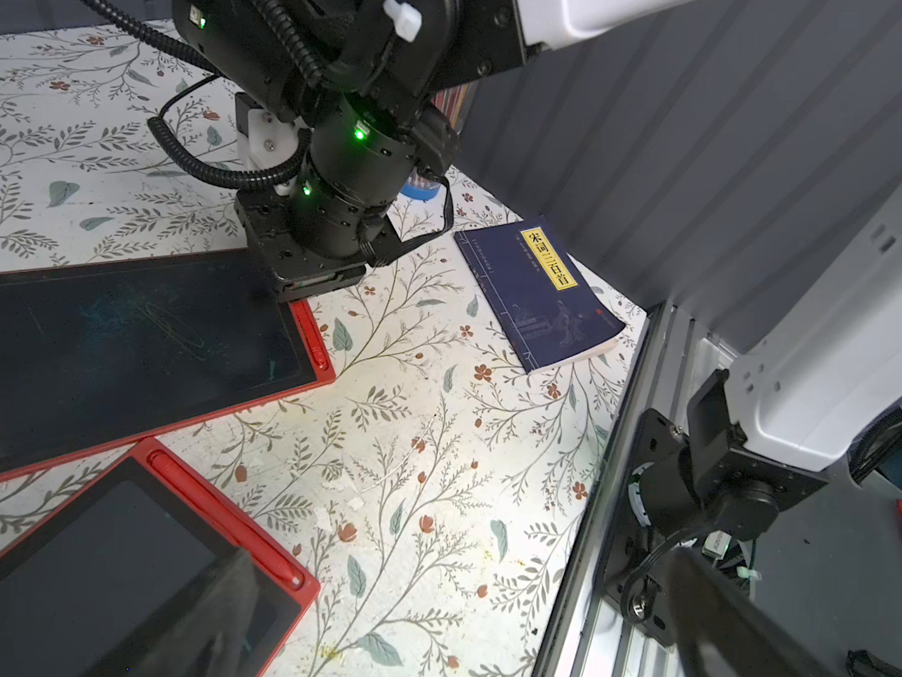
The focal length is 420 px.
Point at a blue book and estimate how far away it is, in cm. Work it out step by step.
Pixel: (559, 327)
Opposite edges: (507, 224), (581, 359)
Size in pixels = √((581 − 507)² + (359 − 224)²) = 154 px
Physical size ≈ 18.5 cm
Depth = focal length × physical size / size in pixels = 420 × 18.5 / 154 = 50.5 cm
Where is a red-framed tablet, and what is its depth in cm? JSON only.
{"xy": [77, 358], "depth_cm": 28.2}
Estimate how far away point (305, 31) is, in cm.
18.1
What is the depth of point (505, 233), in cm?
52.5
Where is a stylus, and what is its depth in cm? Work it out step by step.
Pixel: (182, 481)
Opposite edges: (150, 454), (300, 586)
Size in pixels = √((300 − 150)² + (586 − 454)²) = 200 px
Physical size ≈ 12.2 cm
Depth = focal length × physical size / size in pixels = 420 × 12.2 / 200 = 25.6 cm
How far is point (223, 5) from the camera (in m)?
0.186
